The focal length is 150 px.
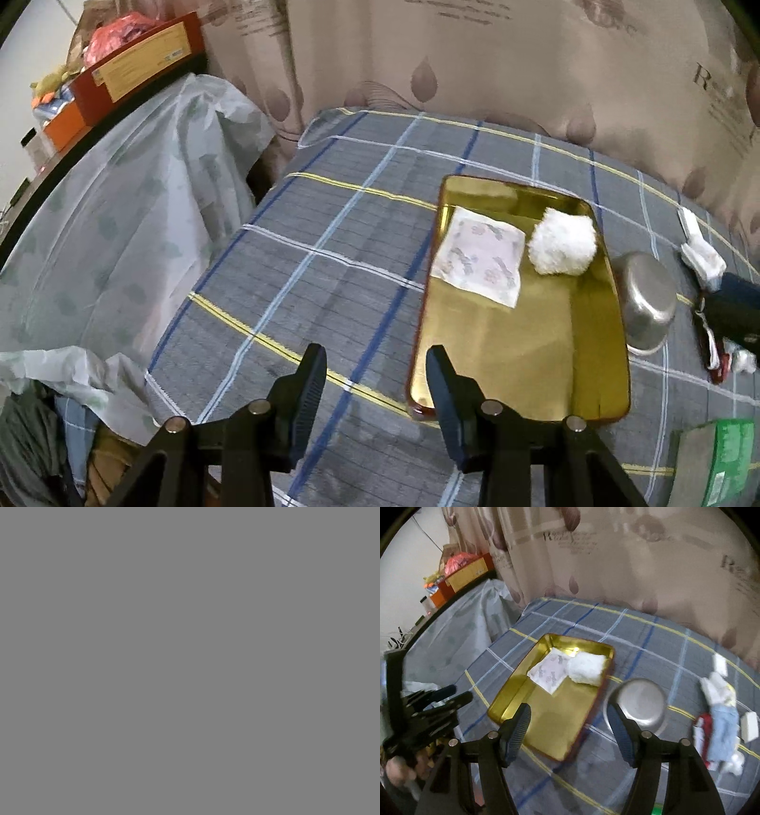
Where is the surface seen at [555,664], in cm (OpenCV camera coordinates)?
(-3.0, -0.7, 32.2)

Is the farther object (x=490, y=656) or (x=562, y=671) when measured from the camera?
(x=490, y=656)

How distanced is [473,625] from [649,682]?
0.89m

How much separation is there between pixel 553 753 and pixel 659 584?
1.532 ft

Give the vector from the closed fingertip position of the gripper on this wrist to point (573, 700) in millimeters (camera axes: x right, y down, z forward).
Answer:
(7, 27, 149)

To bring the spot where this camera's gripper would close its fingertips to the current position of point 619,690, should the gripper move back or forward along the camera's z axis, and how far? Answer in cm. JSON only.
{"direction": "forward", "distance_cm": 10.9}

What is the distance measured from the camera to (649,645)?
0.32 meters

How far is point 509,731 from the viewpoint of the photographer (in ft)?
0.26

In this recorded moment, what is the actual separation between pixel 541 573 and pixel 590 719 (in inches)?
22.15

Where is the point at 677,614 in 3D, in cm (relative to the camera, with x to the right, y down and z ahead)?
(30.9, -15.3, 31.4)

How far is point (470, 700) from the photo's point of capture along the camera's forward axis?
18.9 centimetres

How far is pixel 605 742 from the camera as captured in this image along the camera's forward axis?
0.716 ft

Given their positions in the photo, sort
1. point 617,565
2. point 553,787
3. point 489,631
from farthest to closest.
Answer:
point 489,631 → point 617,565 → point 553,787

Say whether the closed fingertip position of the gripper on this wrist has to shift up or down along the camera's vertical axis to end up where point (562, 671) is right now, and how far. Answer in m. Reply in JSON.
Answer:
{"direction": "up", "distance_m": 0.029}

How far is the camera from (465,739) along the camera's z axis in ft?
0.82

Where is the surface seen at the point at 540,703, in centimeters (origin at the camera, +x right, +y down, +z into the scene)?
(-5.7, 7.3, 28.6)

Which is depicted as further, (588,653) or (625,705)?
(588,653)

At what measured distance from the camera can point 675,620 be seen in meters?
0.33

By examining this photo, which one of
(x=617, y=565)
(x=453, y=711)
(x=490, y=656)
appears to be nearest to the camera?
(x=453, y=711)

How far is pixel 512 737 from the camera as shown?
0.08 meters

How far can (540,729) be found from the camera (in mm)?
254

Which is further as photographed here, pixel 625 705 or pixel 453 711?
pixel 625 705

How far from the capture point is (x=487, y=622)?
2.424 feet

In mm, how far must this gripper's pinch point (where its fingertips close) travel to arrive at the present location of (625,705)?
122

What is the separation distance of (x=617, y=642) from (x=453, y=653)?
0.86 meters

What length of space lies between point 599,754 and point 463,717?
333 mm

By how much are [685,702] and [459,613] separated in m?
1.00
